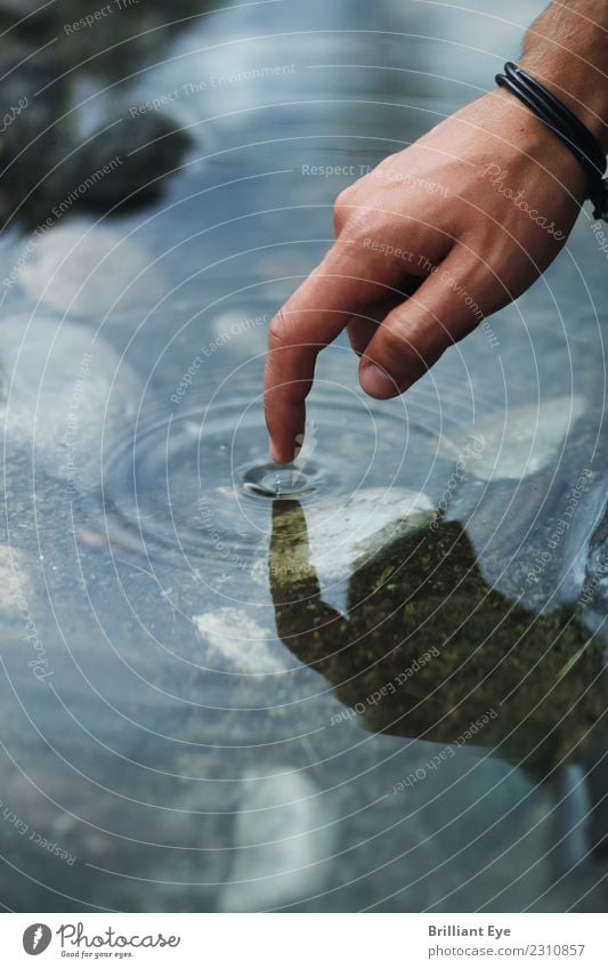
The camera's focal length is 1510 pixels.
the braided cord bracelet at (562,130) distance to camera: 64.1 cm.
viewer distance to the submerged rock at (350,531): 68.0 cm.
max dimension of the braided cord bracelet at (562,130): 8.0 cm.
